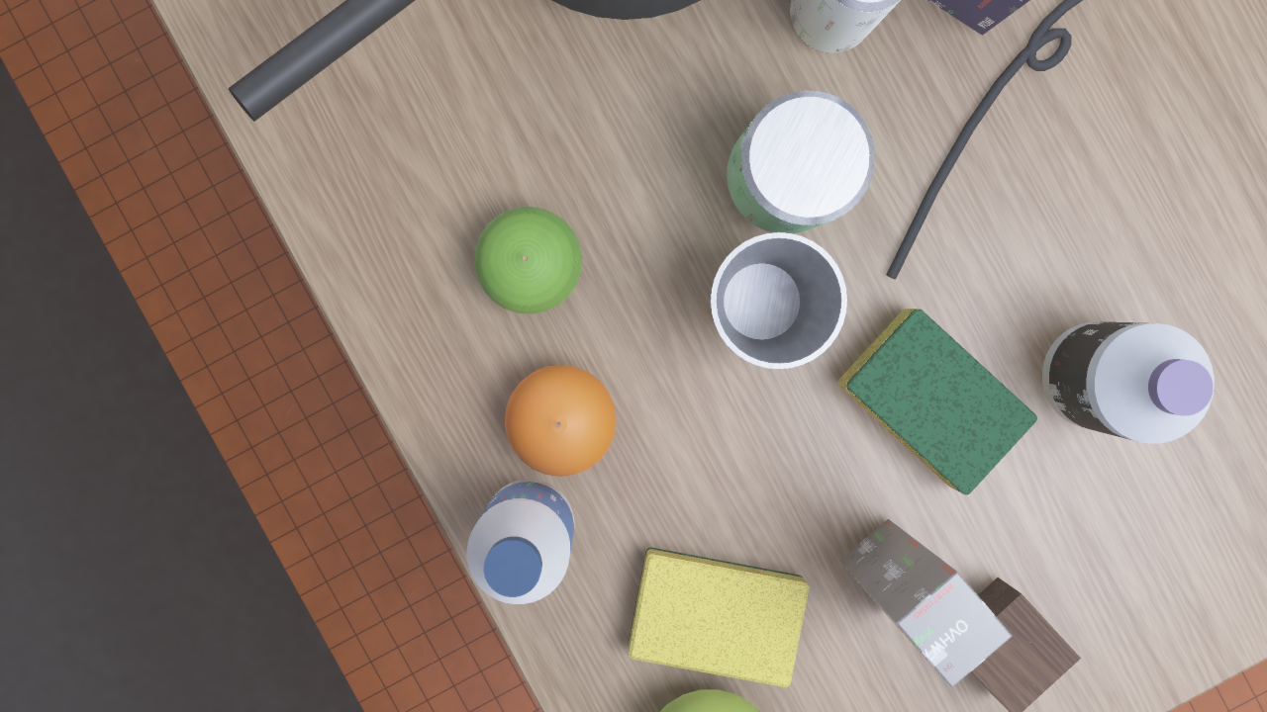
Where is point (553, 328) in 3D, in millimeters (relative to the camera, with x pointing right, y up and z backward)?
(-50, 17, -906)

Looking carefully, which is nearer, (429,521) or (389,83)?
(389,83)

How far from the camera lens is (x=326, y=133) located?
2.952 feet

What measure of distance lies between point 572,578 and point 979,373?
0.923 ft

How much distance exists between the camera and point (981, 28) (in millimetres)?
891

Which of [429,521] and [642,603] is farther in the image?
[429,521]

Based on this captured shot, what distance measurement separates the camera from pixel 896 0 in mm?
772

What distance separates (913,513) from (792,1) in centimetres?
32.8

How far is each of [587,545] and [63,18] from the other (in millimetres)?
1057

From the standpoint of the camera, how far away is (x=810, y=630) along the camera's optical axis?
915mm

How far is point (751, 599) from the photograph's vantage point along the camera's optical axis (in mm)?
885

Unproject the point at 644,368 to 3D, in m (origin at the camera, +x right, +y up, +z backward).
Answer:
(0.007, -0.008, -0.908)

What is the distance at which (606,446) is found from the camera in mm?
865

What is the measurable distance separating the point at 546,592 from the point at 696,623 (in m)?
0.126

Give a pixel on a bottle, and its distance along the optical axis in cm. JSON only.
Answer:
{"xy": [1129, 380], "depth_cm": 79.5}

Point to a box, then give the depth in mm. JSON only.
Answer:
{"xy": [926, 601], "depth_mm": 731}

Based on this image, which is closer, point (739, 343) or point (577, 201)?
point (739, 343)

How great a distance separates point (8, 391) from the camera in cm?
118.6

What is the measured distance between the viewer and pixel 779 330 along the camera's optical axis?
904 mm
